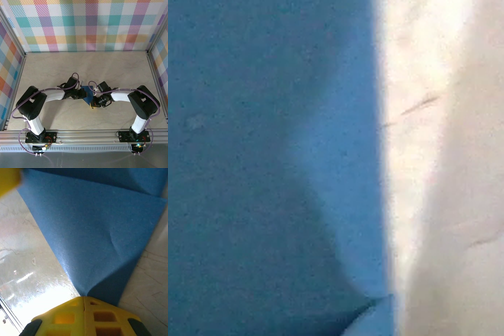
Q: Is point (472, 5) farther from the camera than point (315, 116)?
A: yes
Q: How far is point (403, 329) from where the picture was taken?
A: Judging by eye, point (403, 329) is 14.8 centimeters from the camera.
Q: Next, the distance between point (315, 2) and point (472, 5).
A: The Euclidean distance from point (315, 2) to point (472, 5) measures 5.7 centimeters.
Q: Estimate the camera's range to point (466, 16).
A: In this image, the depth of point (466, 16) is roughly 15.9 centimeters.
